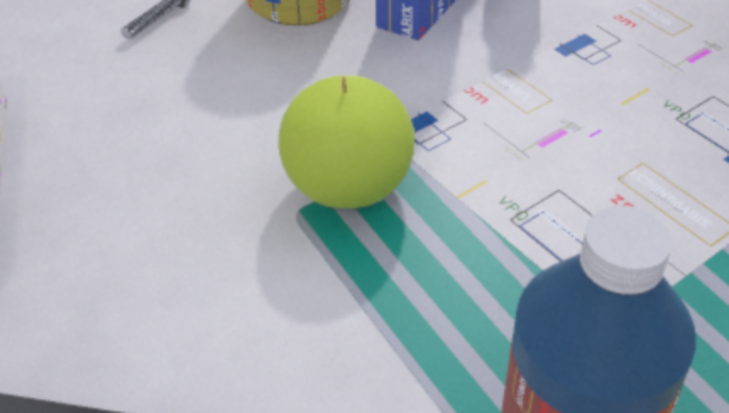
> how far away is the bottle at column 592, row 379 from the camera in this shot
~30.7 cm
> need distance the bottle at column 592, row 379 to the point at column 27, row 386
~28.9 cm
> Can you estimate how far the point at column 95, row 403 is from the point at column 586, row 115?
~35.7 cm
